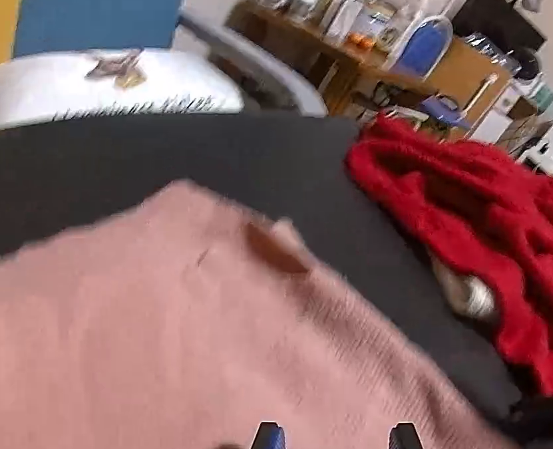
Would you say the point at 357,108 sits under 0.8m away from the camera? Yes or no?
No
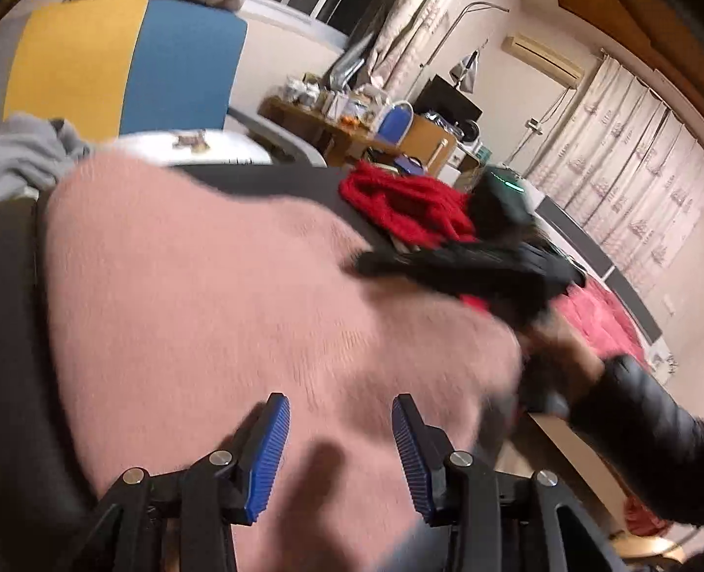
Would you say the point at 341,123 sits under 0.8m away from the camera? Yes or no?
No
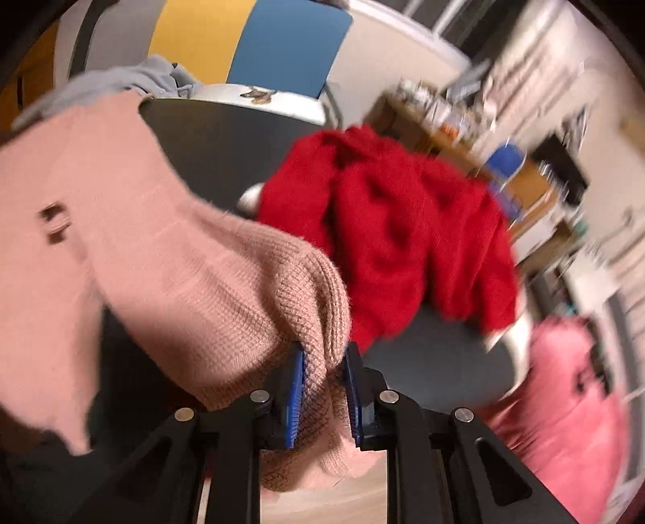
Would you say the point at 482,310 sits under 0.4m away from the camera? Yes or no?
Yes
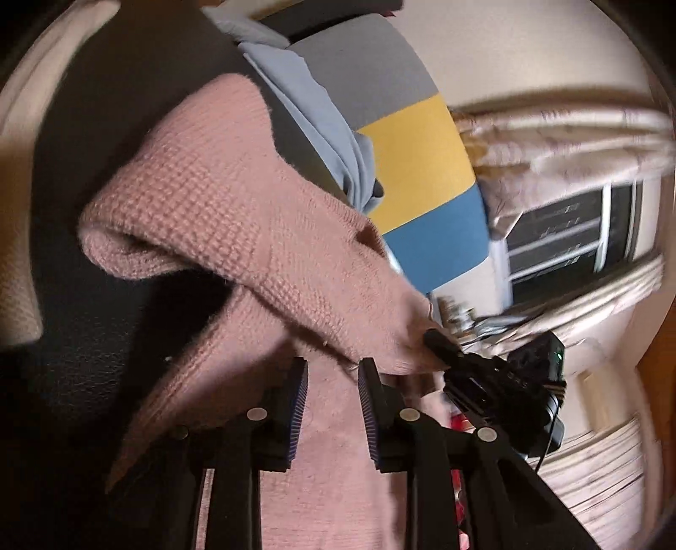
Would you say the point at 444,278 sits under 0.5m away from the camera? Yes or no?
No
